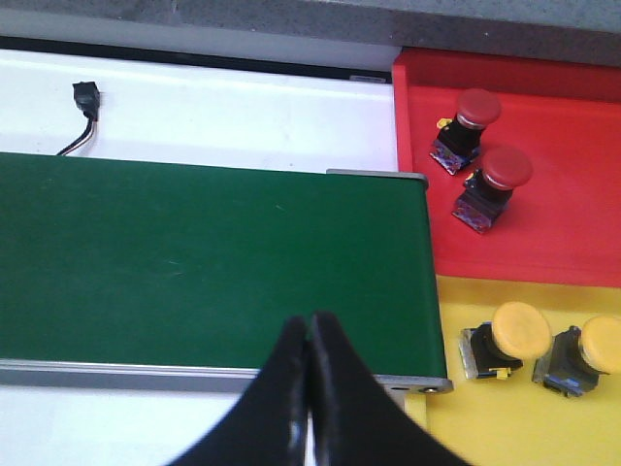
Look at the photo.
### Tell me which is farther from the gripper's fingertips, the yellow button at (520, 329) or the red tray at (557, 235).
the red tray

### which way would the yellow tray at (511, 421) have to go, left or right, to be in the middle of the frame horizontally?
left

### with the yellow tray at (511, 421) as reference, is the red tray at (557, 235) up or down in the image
up

